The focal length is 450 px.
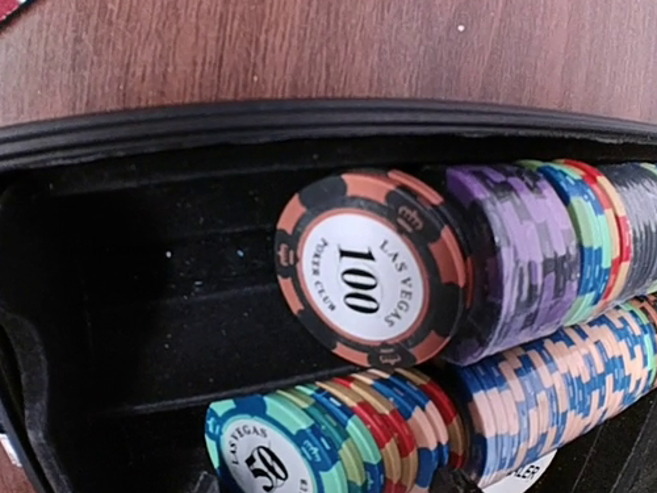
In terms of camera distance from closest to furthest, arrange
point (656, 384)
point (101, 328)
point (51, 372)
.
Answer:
point (51, 372) < point (101, 328) < point (656, 384)

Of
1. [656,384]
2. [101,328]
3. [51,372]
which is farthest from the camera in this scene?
[656,384]

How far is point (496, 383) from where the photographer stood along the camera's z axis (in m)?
0.093

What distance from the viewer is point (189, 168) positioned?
6.7cm

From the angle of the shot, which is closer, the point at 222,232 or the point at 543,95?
the point at 222,232

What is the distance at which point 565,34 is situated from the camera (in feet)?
0.378

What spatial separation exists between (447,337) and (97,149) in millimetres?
64

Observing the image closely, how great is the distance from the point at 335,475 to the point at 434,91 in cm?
9.1

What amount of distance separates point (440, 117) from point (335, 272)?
0.113 ft

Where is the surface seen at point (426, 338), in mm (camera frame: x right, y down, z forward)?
(18, 17, 79)

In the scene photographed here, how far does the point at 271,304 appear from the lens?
96 mm

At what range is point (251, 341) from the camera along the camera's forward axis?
91mm

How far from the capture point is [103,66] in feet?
0.250

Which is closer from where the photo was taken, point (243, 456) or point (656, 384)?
point (243, 456)

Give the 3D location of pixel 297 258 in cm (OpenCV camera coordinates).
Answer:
(-0.6, 0.2, 8.8)

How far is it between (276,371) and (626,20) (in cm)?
16.5

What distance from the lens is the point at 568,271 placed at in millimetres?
76

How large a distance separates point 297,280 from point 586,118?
7.2cm

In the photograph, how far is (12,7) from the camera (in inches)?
2.47

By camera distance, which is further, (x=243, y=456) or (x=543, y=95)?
(x=543, y=95)

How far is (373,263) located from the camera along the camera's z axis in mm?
79

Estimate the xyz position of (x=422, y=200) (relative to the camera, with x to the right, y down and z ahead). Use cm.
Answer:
(1.5, -0.7, 7.2)

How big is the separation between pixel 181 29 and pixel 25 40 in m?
0.033
